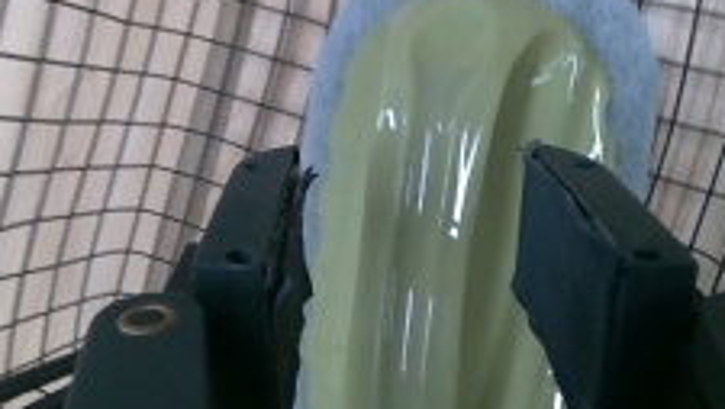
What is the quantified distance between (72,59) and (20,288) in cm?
7.3

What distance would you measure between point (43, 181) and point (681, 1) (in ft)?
0.629

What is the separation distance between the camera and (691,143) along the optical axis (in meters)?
0.164

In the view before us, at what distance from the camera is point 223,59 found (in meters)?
0.203

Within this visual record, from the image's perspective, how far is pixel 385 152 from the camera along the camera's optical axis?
0.132 metres

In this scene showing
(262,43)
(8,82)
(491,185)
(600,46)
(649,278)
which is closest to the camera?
(649,278)

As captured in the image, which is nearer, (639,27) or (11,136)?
(639,27)

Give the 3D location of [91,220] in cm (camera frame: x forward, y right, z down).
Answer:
(21.7, -8.5, 0.5)

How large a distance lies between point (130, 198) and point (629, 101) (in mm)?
145

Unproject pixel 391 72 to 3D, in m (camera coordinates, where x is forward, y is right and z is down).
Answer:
(0.138, 0.006, -0.026)

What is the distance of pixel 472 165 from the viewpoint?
119mm

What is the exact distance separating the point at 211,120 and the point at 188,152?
12mm

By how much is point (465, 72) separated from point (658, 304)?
0.065m

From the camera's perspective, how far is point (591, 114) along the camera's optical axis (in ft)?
0.436

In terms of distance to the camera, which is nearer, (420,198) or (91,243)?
(420,198)

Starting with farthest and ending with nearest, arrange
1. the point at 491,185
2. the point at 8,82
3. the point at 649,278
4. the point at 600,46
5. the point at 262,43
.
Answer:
the point at 8,82 → the point at 262,43 → the point at 600,46 → the point at 491,185 → the point at 649,278

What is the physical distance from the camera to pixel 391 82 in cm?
13.7

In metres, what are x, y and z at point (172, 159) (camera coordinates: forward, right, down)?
(0.209, -0.058, -0.014)

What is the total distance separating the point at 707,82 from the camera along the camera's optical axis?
16.2 centimetres

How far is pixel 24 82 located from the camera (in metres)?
0.221

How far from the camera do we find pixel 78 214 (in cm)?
20.7

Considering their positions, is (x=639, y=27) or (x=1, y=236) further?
(x=1, y=236)
